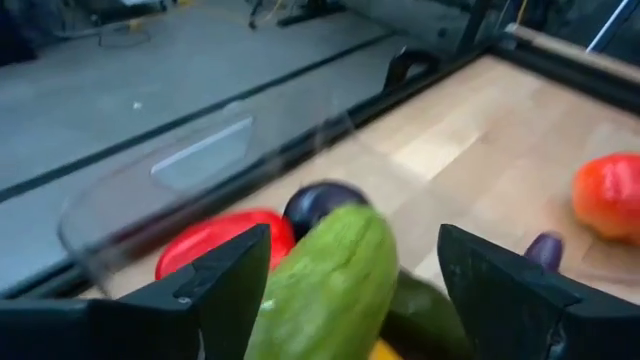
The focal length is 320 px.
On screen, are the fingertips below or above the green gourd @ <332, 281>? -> above
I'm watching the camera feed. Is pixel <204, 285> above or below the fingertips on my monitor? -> below
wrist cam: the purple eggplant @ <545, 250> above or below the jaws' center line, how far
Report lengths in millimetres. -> down by 30
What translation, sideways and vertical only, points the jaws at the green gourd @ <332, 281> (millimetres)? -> left by 6, then down by 22
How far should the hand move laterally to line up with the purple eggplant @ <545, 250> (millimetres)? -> right by 100
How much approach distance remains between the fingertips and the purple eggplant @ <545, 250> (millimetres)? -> 42
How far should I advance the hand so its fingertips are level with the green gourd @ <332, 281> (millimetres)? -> 7
